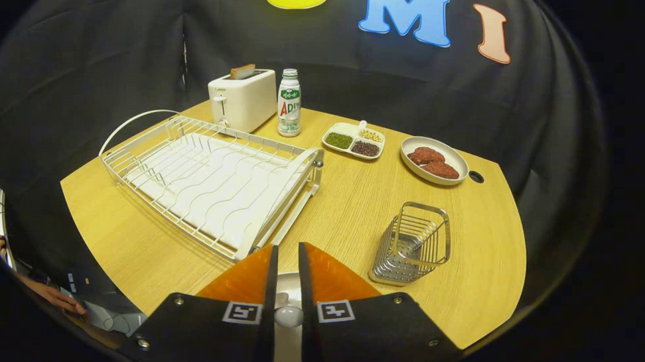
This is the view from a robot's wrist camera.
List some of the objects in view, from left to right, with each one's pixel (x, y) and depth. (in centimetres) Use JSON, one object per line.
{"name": "white dish rack", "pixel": [235, 192], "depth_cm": 37.5}
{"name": "white toaster", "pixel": [243, 105], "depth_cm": 51.0}
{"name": "white bottle", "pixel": [289, 95], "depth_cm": 50.7}
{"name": "white divided dish", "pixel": [353, 130], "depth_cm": 60.5}
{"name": "brown meat patty", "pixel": [423, 155], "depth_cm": 49.8}
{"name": "brown meat patty", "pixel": [440, 169], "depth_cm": 45.1}
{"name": "white divided dish", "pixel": [453, 158], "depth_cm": 49.6}

